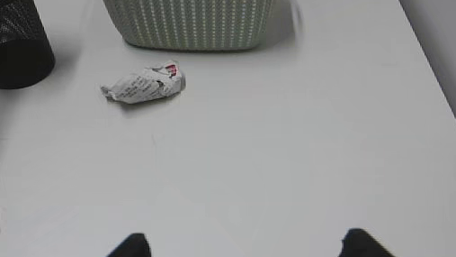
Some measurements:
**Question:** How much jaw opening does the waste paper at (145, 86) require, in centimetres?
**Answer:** ~3.3 cm.

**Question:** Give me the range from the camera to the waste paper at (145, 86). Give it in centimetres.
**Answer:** ~44.6 cm.

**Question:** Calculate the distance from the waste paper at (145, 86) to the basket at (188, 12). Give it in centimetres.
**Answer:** ~9.2 cm.

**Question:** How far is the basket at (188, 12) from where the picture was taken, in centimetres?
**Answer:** ~46.4 cm.

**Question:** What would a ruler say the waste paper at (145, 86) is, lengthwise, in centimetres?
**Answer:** ~8.4 cm.

